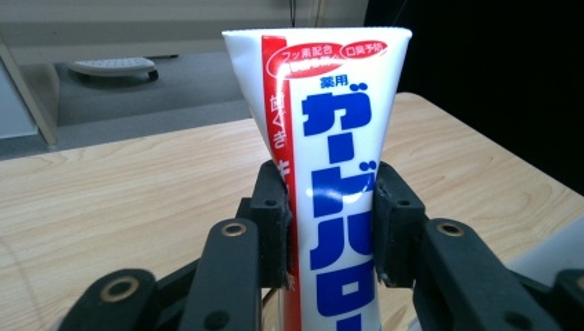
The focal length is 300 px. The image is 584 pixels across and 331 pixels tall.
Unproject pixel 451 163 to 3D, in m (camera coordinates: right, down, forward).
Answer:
(0.194, -0.002, 0.360)

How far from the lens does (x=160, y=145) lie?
1.053 feet

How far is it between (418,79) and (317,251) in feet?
3.931

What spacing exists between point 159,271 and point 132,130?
115.9 centimetres

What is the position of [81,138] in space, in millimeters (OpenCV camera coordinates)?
(-807, -101, 1143)

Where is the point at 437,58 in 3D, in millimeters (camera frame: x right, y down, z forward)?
(510, -370, 1032)

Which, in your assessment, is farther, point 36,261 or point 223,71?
point 223,71

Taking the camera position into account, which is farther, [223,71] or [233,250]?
[223,71]

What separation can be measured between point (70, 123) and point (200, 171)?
4.017ft

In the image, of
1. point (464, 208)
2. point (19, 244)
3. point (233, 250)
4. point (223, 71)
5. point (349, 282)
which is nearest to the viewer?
point (233, 250)

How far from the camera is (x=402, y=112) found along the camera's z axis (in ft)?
1.459

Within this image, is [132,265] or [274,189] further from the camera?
[132,265]

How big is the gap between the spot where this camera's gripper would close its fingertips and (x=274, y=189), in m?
0.032

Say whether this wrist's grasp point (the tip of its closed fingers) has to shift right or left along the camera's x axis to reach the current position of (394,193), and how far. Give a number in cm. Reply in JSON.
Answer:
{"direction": "right", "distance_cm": 1.8}

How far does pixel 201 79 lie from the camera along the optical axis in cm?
162.5

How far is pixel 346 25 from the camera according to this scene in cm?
138.5

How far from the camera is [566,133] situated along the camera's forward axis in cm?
76.7

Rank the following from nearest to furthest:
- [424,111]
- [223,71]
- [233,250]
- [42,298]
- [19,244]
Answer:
[233,250] < [42,298] < [19,244] < [424,111] < [223,71]

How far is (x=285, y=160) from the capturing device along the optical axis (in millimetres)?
83

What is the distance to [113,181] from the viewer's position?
274 mm

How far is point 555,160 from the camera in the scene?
802mm

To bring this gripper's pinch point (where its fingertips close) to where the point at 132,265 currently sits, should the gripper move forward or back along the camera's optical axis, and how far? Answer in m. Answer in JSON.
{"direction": "forward", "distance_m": 0.104}

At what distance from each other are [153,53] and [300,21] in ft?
2.041

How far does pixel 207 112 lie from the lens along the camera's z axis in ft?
4.525

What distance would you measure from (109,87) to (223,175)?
57.52 inches

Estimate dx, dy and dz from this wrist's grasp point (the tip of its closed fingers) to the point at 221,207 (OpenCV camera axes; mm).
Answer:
(-73, 32, 155)
